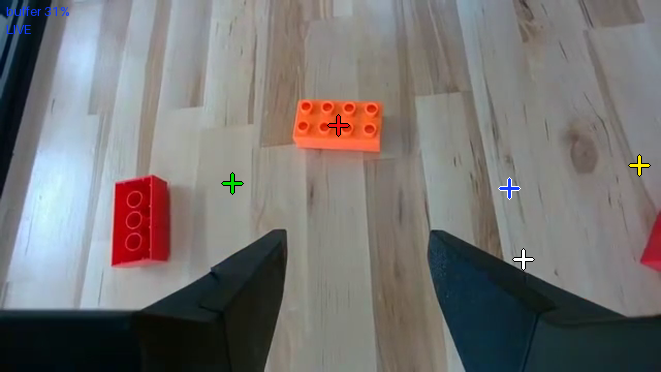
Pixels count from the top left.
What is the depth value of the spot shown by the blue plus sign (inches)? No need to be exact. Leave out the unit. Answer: 9
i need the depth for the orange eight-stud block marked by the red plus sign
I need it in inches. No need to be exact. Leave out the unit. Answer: 10
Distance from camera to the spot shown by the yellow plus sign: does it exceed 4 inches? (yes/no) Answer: Yes
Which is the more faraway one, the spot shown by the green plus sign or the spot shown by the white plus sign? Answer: spot shown by the green plus sign
